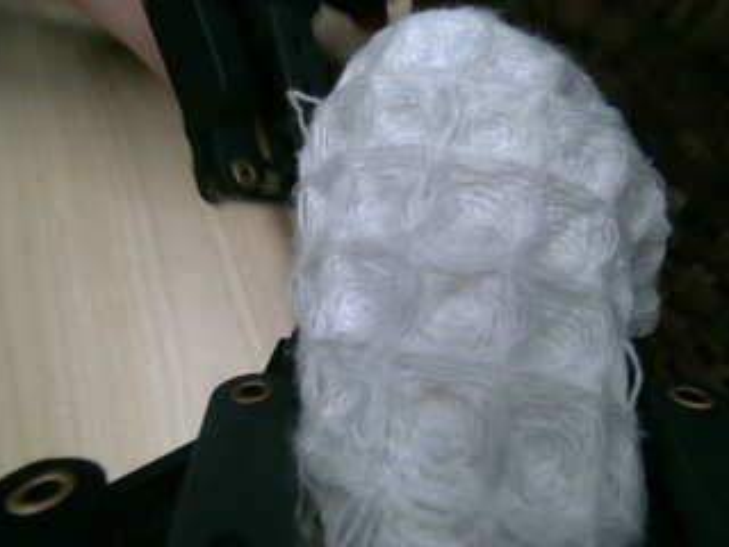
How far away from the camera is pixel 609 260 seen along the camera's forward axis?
6.6cm

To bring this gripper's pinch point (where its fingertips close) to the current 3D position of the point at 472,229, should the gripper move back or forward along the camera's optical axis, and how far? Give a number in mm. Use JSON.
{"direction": "back", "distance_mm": 46}

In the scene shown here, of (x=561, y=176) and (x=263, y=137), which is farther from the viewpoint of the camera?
(x=263, y=137)

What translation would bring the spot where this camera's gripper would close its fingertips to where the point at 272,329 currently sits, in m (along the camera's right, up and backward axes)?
(-0.044, -0.011, -0.046)

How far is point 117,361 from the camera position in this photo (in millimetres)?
155

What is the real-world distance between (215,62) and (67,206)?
103 millimetres

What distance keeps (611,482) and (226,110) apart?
10.1cm

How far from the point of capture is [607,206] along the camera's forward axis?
0.222ft

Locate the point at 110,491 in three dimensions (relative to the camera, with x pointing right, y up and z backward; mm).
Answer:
(-33, -28, -65)

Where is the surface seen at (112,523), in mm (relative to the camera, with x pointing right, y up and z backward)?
(-32, -32, -65)

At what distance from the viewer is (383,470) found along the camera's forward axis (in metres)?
0.06

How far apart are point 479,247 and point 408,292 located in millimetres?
11

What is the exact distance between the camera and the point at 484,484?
2.24 inches

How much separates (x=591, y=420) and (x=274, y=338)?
0.367 ft

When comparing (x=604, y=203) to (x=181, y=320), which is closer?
(x=604, y=203)

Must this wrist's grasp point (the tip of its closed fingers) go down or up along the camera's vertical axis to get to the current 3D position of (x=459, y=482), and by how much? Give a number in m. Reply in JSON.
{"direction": "down", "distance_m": 0.018}

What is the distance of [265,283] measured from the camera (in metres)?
0.17

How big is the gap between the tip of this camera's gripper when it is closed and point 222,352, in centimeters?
7.5

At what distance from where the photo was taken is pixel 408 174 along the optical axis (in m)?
0.07

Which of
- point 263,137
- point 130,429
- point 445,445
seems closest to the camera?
point 445,445

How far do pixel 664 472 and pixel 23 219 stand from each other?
0.20 meters

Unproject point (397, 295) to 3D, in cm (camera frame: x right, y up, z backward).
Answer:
(0.4, -0.3, -6.5)

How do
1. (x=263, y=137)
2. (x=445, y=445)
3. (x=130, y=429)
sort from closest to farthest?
(x=445, y=445) → (x=263, y=137) → (x=130, y=429)

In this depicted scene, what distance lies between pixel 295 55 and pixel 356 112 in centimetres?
5.6

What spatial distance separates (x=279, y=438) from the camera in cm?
6.6

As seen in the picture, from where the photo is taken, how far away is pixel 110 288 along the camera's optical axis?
0.543ft

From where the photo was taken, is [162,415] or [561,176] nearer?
[561,176]
